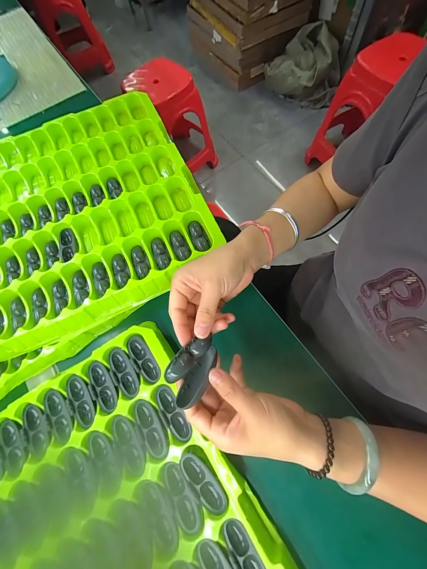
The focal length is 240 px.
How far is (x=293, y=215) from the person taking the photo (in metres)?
0.33

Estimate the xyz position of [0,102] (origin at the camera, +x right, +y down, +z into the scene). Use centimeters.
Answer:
(-50.8, -43.6, 56.7)

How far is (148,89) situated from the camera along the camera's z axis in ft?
3.29

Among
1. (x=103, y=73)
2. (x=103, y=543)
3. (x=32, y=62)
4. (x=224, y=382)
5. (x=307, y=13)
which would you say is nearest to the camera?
(x=224, y=382)

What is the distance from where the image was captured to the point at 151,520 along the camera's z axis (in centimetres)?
26.5

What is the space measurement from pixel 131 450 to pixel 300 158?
149.4cm

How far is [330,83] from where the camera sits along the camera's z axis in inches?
52.08

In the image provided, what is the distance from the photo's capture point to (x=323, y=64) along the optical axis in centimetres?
124.1

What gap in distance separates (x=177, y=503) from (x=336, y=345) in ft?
0.88

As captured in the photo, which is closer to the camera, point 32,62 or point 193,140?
point 32,62

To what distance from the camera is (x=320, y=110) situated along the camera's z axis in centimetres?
134.7

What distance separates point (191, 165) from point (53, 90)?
740mm

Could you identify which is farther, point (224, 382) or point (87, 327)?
point (87, 327)

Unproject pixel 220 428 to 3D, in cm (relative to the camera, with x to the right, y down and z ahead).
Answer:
(0.6, 13.7, 23.5)

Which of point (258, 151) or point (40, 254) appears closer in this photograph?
point (40, 254)

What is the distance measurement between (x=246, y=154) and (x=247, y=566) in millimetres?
1516

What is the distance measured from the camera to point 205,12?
1.40m

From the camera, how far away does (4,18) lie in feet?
2.35

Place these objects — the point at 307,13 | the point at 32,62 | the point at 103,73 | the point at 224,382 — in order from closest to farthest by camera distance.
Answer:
the point at 224,382 → the point at 32,62 → the point at 307,13 → the point at 103,73

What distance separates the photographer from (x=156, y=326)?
35.4cm

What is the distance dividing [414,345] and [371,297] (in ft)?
0.16

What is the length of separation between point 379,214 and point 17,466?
1.568 feet

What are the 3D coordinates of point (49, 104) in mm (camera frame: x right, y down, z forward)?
(-385, -423, 558)
